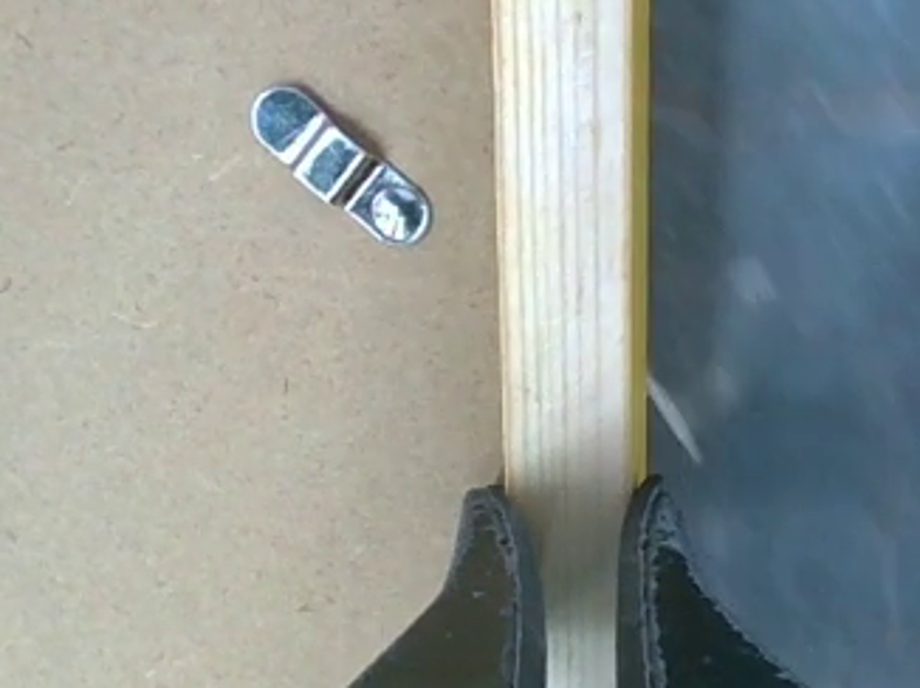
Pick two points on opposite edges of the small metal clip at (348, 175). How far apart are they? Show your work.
True span ~ 2.6 cm
Endpoints: (257, 98), (422, 239)
Span in pixels = sqrt((422 - 257)**2 + (239 - 98)**2) = 217 px
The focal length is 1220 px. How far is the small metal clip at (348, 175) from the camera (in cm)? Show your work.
Distance from the camera = focal length * true span / span in pixels = 1220 * 2.6 / 217 = 14.6 cm
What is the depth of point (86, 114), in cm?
15.0
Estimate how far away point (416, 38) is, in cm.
14.4
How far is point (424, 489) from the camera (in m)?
0.160
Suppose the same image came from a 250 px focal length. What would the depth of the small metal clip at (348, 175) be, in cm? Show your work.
Distance from the camera = focal length * true span / span in pixels = 250 * 2.6 / 217 = 3.0 cm
